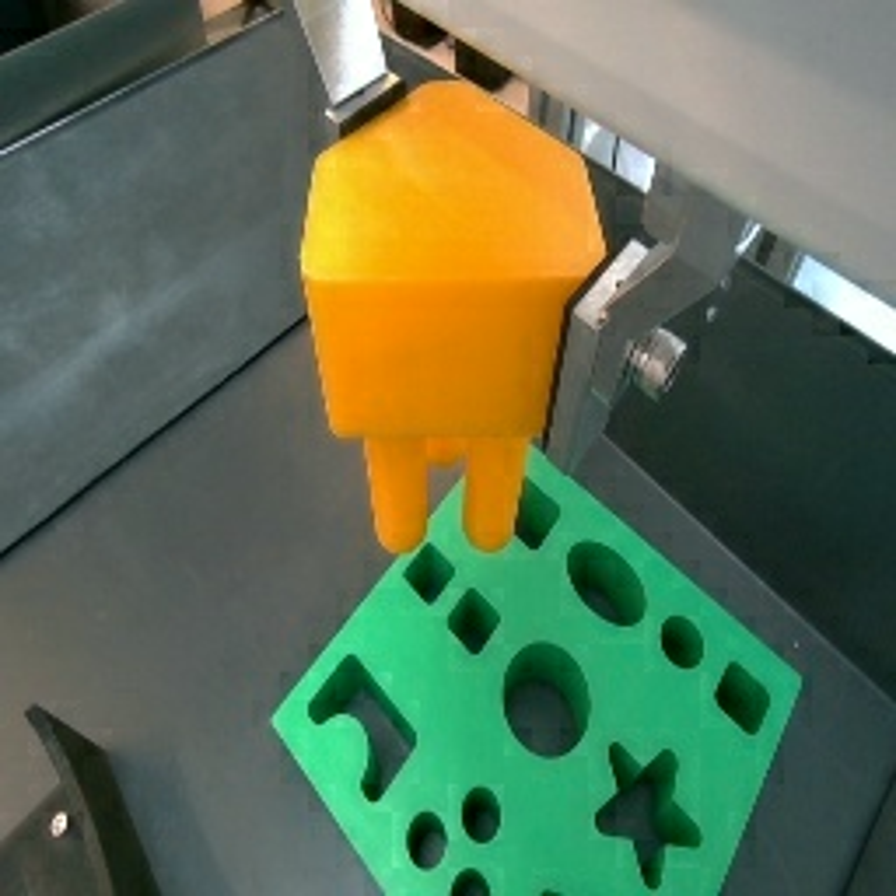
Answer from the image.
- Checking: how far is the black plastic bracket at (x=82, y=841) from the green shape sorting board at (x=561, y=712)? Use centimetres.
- 31.4 cm
